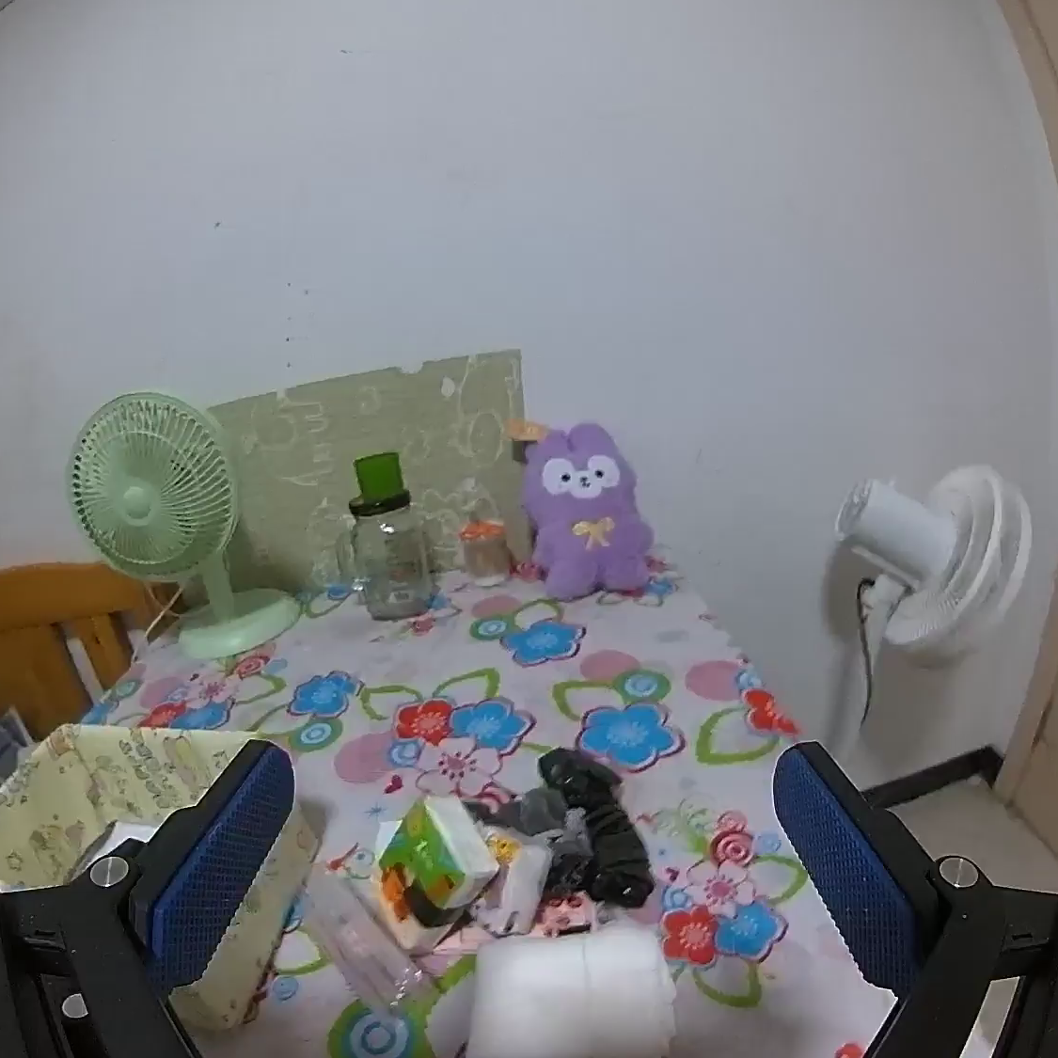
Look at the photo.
Which way would a fan aimed from the purple plush rabbit at the green fan push the air, left or right as seen by the camera?
left
Gust hitting the green fan on its outward-facing side: would it move left or right in the photo?
right
